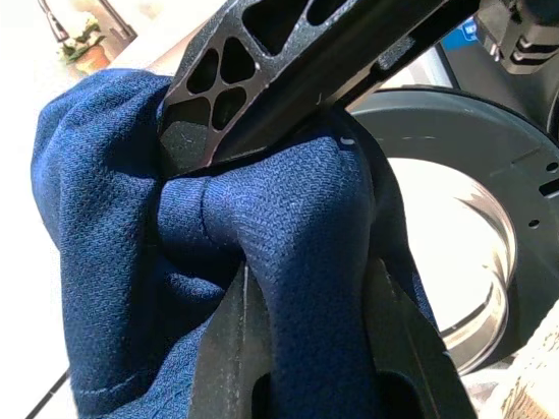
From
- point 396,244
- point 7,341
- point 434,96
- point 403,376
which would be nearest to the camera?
point 403,376

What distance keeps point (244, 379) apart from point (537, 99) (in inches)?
17.13

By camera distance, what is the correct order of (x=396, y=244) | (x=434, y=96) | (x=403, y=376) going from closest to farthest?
(x=403, y=376), (x=396, y=244), (x=434, y=96)

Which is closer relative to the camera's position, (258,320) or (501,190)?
(258,320)

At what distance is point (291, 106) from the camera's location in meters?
0.086

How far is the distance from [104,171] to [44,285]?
1.669 m

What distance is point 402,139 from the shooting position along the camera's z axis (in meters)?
0.366

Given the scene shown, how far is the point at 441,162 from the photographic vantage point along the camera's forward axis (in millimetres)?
377

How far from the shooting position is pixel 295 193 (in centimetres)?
7.3

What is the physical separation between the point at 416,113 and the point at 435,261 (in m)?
0.159

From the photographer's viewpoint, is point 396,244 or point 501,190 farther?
point 501,190

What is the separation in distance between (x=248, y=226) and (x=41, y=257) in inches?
65.80

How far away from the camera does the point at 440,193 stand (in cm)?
39.0

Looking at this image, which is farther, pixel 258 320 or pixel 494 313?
pixel 494 313

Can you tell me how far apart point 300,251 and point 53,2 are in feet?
5.252

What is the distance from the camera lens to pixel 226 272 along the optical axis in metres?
0.096

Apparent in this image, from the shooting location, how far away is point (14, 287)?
1.418m

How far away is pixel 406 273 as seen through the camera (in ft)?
0.348

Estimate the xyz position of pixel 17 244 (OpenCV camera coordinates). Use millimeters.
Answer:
(-967, 130, 1418)

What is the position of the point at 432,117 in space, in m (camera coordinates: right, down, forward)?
(0.134, -0.081, 0.356)

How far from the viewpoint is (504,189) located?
0.392m

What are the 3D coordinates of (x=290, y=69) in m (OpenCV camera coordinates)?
(0.002, -0.028, 0.081)

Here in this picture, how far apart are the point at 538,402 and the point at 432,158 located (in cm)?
22.9
